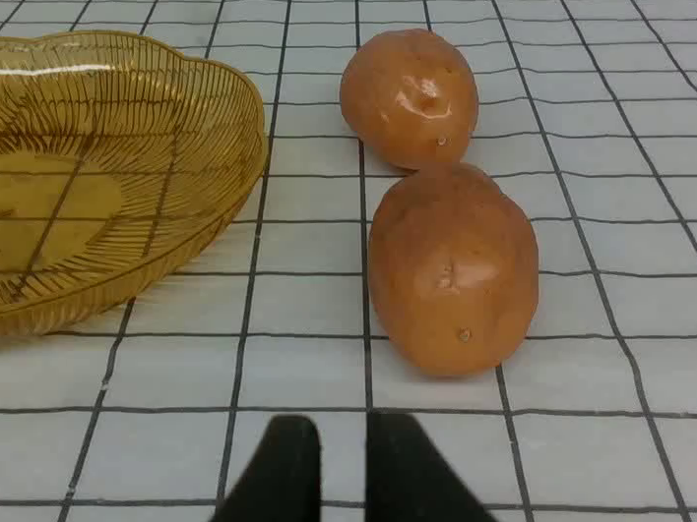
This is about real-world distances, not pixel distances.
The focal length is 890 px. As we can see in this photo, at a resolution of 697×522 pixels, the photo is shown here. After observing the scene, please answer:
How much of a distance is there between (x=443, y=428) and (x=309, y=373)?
54 millimetres

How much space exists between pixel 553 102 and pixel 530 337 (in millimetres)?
208

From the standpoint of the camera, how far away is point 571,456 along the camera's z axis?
0.992ft

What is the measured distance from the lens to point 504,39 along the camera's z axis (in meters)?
0.58

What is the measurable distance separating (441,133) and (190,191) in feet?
0.40

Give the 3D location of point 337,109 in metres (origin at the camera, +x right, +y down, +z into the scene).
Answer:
(-0.006, -0.086, 0.503)

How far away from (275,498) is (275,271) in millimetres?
291

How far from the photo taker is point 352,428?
0.31 metres

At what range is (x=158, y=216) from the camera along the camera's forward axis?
413mm

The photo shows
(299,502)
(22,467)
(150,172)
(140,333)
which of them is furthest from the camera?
(150,172)

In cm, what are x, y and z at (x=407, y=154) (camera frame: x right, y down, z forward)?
(2.8, -5.1, 42.4)

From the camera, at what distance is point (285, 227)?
40.8 centimetres

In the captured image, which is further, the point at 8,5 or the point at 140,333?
the point at 8,5

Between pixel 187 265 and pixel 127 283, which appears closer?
pixel 127 283

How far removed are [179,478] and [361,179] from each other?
19.9 cm

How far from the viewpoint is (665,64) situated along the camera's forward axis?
1.819 ft

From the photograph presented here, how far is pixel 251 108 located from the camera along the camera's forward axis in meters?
0.42

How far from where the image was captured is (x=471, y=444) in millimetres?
305

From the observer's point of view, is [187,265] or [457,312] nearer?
[457,312]

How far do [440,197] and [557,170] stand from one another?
161mm

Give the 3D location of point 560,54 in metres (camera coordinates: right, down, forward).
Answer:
(0.133, -0.130, 0.567)

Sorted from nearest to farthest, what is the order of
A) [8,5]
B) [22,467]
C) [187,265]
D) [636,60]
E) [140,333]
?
1. [22,467]
2. [140,333]
3. [187,265]
4. [636,60]
5. [8,5]

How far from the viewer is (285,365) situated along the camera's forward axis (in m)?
0.33
